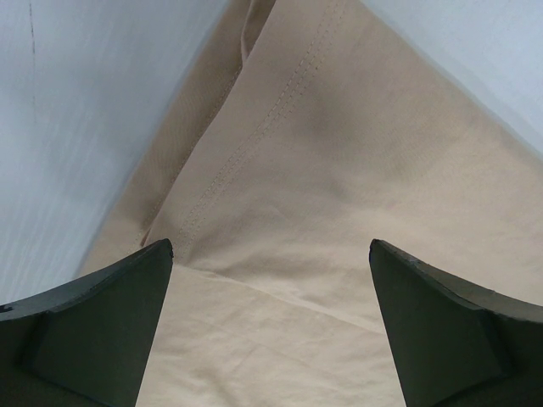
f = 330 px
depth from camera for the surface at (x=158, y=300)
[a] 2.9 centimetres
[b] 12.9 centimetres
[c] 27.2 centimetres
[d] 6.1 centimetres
[b] 12.9 centimetres
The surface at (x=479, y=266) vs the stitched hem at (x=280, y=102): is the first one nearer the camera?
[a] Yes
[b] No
[b] No
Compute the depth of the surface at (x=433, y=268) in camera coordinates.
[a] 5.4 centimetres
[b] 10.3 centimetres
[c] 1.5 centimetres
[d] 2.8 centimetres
[b] 10.3 centimetres
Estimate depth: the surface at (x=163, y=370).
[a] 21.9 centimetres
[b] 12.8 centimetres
[a] 21.9 centimetres
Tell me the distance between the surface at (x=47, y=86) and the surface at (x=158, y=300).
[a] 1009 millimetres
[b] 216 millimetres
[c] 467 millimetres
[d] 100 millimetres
[d] 100 millimetres
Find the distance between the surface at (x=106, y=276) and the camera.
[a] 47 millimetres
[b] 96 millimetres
[b] 96 millimetres
